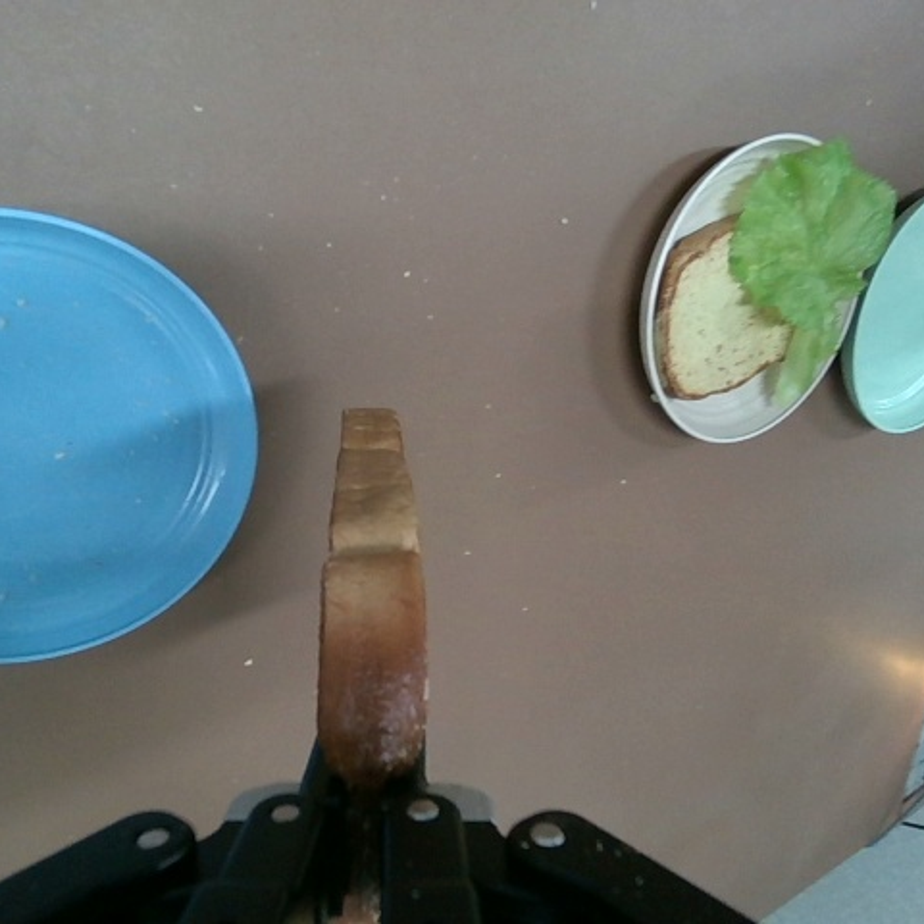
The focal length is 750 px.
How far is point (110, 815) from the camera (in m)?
0.418
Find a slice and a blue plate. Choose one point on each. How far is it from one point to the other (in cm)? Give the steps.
Slice: pixel (717, 341), depth ≈ 48.3 cm
Blue plate: pixel (29, 424), depth ≈ 32.4 cm
Offset in the image plane ≈ 36.9 cm
Depth offset = 48.3 - 32.4 = 15.9 cm
Total distance = √(offset in the image plane² + depth offset²) = √(36.9² + 15.9²) = 40.2 cm
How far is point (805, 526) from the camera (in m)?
0.646
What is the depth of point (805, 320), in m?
0.471
